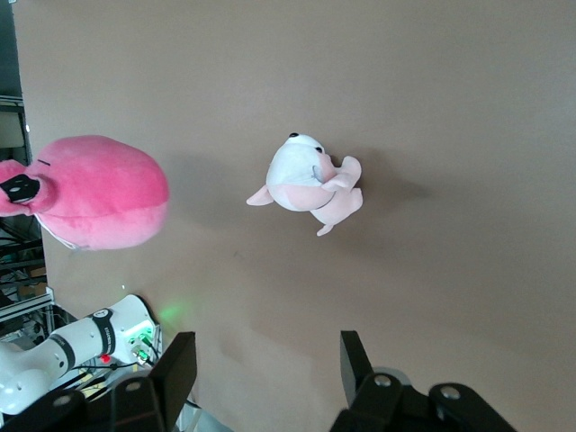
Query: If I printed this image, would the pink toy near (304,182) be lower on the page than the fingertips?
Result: no
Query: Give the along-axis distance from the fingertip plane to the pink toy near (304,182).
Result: roughly 0.326 metres
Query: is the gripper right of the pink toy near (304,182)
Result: no
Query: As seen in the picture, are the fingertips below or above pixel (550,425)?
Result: above
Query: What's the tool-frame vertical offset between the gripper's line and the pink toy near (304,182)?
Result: up 0.071 metres
